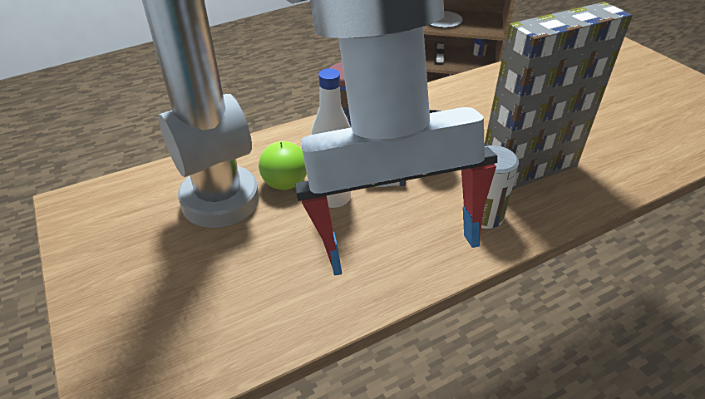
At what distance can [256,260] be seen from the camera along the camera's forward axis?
787 millimetres

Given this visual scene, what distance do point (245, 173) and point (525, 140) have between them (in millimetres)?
463

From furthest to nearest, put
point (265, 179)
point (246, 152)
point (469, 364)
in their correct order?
point (469, 364) → point (265, 179) → point (246, 152)

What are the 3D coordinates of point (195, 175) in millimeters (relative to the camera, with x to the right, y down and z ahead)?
(-240, -36, 803)

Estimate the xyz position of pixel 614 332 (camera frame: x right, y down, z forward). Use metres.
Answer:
(0.895, 0.453, 1.787)

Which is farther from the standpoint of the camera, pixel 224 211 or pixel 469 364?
pixel 469 364

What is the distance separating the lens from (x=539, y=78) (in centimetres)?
76.1

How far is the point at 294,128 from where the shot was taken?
1.047m

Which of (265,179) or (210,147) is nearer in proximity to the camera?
(210,147)

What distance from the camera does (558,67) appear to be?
76.4cm

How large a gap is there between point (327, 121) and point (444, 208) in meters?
0.250

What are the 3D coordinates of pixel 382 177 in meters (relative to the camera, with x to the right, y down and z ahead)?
(0.019, -0.014, 0.331)

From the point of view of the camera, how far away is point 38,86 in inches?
118.80

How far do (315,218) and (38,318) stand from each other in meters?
1.877

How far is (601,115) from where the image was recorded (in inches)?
42.51

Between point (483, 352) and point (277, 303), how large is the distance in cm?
119.3

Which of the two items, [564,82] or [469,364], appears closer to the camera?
[564,82]

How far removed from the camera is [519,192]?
902 mm

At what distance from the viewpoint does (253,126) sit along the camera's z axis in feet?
8.886

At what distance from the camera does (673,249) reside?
6.788 ft

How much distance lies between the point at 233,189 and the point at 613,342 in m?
1.494

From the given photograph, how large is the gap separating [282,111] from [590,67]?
216.5 cm

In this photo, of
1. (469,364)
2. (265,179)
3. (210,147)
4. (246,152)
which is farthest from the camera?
(469,364)
